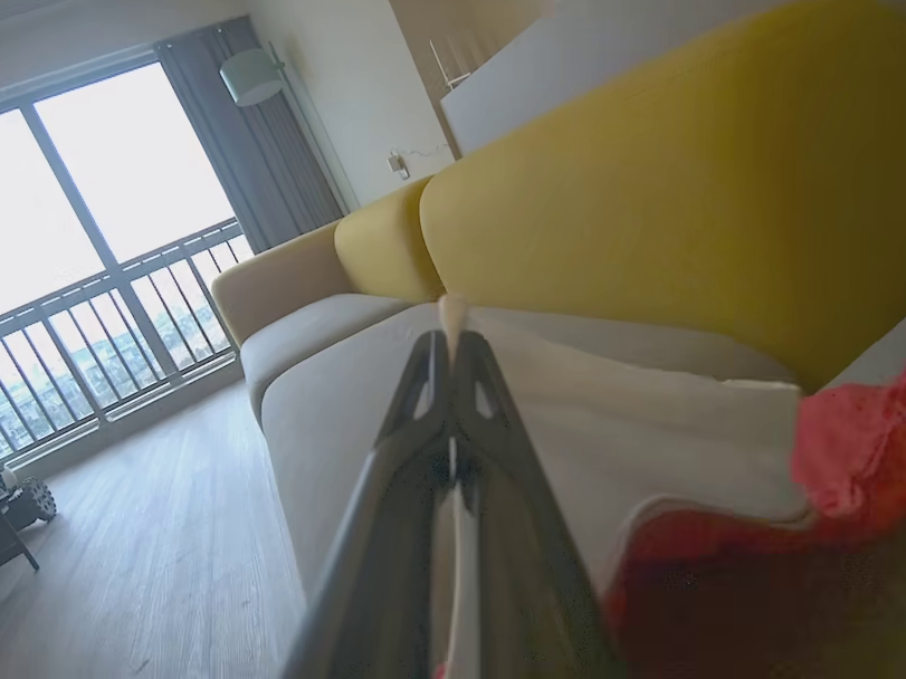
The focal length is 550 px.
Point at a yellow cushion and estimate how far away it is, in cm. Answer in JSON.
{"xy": [728, 200], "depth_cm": 62.3}
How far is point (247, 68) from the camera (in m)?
2.92
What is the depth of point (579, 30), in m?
1.13
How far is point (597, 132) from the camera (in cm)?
78.7
